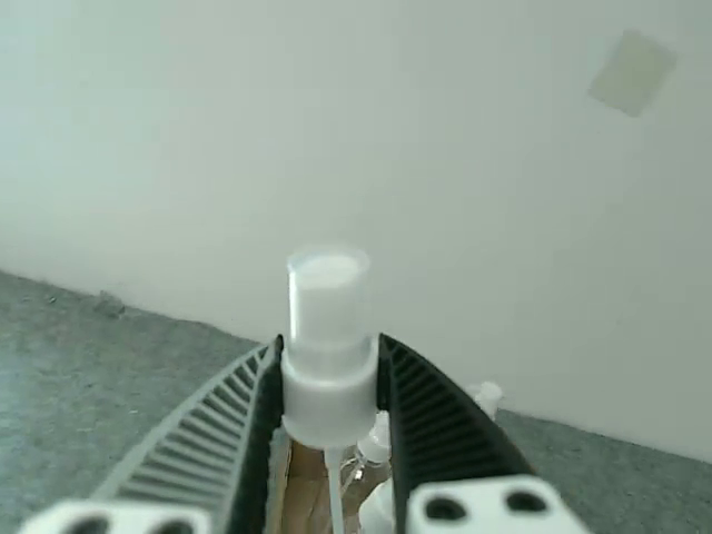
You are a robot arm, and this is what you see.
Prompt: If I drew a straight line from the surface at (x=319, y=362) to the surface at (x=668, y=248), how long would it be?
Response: about 517 millimetres

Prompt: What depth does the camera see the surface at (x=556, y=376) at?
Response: about 579 millimetres

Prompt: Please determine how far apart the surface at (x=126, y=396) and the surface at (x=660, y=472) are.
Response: about 582 millimetres

